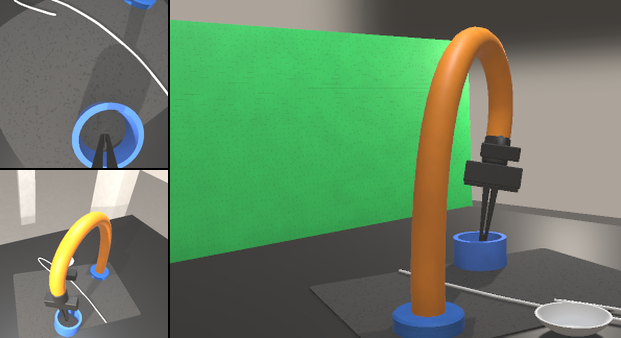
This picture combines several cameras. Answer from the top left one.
pixel <152, 140> vs pixel <17, 3> farther: Pixel <17, 3>.
pixel <73, 42> depth value: 19.4 cm.
measured depth of pixel <120, 138>: 17.5 cm.
sensor-to-pixel <50, 16> distance: 20.1 cm.
